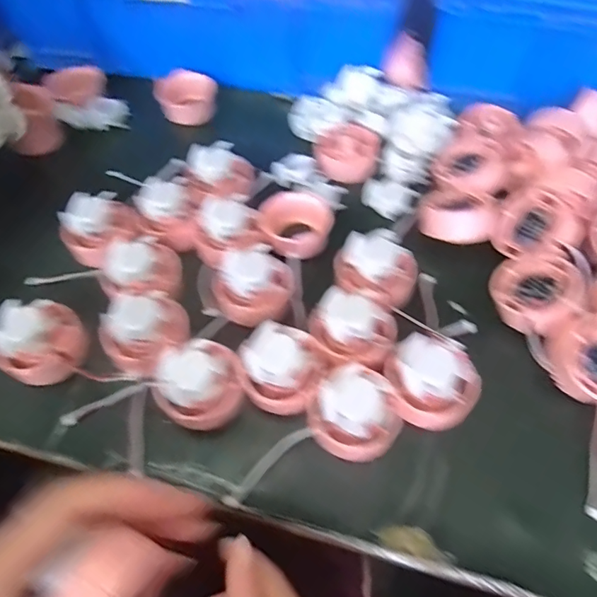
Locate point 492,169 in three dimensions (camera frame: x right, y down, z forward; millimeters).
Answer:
(158, -105, 406)

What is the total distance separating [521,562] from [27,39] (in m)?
0.652

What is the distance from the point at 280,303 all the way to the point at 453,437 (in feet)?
0.490

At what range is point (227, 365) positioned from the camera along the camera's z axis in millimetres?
320

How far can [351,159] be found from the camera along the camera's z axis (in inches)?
17.37

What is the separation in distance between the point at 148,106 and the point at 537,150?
0.372 metres

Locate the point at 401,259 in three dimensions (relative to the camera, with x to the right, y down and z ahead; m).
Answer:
(0.074, -0.028, 0.360)

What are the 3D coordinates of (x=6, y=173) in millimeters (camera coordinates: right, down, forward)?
(-255, -109, 435)

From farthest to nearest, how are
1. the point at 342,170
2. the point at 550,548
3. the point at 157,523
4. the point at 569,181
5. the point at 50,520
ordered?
the point at 342,170 > the point at 569,181 > the point at 550,548 > the point at 157,523 > the point at 50,520

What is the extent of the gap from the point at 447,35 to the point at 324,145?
140 millimetres

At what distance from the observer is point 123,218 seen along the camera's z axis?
0.404 meters

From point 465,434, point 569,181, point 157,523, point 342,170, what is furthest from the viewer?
point 342,170

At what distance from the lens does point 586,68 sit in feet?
1.431

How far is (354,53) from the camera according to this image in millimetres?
460

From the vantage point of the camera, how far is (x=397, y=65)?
465 mm

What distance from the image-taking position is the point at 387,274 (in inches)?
14.16

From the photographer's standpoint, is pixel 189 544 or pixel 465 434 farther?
pixel 465 434

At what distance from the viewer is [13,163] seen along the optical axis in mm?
433

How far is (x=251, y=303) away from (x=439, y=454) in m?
0.162

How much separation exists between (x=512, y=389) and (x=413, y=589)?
1.769 ft

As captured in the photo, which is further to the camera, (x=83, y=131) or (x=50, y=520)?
(x=83, y=131)

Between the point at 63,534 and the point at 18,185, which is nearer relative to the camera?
the point at 63,534

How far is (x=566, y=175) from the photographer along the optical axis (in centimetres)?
38.8
